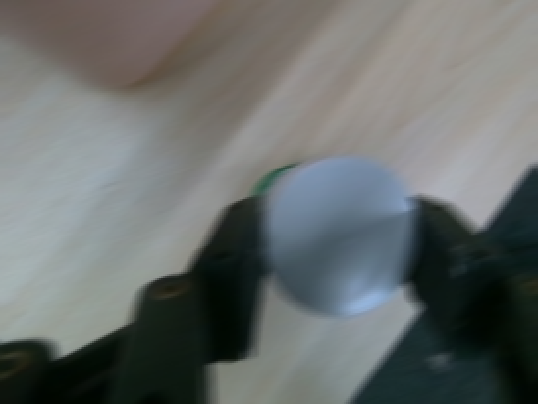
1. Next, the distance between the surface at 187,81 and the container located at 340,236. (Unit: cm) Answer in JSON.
{"answer_cm": 10.0}
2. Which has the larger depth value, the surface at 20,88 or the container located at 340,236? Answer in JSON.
{"answer": "surface at 20,88"}
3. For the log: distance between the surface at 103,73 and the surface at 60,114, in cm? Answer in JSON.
{"answer_cm": 3.2}
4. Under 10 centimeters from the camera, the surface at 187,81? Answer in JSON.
{"answer": false}
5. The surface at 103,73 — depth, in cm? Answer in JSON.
{"answer_cm": 12.7}
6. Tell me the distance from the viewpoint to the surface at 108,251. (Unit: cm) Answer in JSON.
{"answer_cm": 15.2}
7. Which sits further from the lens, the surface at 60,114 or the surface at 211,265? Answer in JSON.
{"answer": "surface at 60,114"}
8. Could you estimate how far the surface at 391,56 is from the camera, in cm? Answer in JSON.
{"answer_cm": 16.4}
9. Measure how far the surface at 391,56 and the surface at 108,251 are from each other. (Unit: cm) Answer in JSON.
{"answer_cm": 14.9}
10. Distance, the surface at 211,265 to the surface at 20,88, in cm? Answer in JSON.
{"answer_cm": 12.0}
